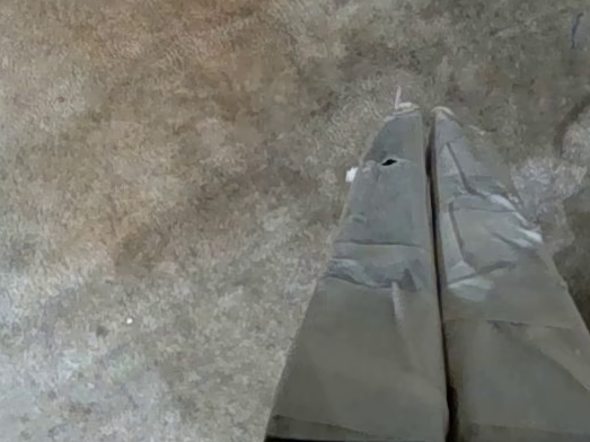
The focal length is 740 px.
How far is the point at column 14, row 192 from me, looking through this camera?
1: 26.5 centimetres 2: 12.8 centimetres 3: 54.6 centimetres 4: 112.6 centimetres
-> 3
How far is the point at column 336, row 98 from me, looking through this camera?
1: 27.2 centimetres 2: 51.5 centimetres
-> 2
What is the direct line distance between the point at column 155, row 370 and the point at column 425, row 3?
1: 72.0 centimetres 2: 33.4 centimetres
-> 2
